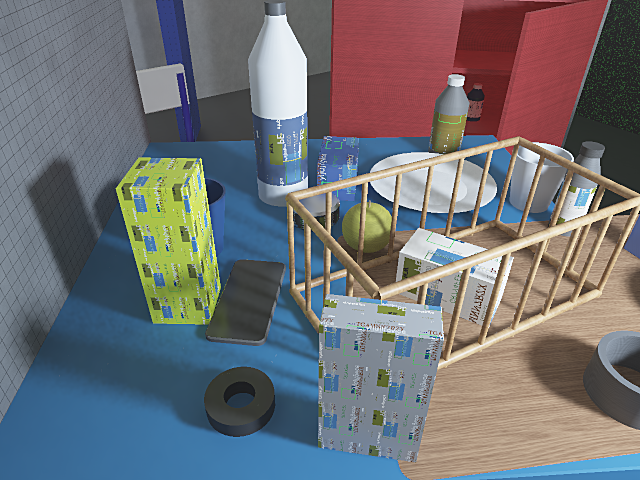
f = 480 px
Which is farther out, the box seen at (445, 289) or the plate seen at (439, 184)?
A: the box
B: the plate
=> B: the plate
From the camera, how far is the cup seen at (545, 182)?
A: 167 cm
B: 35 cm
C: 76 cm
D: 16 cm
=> C: 76 cm
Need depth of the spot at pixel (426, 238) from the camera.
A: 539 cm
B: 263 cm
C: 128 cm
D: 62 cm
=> D: 62 cm
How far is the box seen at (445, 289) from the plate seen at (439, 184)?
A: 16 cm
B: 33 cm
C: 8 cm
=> B: 33 cm
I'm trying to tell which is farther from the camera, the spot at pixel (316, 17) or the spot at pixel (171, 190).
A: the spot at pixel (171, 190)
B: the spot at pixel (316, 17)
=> B: the spot at pixel (316, 17)
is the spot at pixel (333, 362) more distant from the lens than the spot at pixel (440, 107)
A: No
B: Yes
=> A: No
